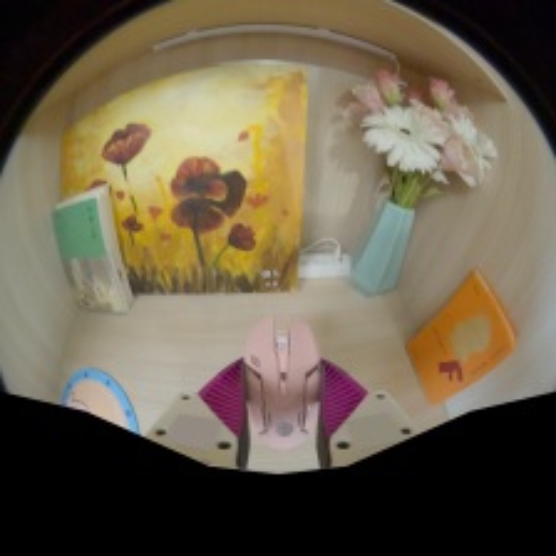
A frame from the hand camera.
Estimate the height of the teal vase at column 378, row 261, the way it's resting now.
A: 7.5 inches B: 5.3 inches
A: 7.5 inches
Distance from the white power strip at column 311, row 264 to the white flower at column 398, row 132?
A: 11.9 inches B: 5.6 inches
A: 11.9 inches
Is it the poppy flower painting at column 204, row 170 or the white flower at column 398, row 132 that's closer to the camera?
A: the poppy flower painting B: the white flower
B: the white flower
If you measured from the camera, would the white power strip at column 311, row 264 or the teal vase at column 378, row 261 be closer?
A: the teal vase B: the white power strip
A: the teal vase
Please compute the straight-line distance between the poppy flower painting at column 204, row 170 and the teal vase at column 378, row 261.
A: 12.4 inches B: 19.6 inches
A: 12.4 inches
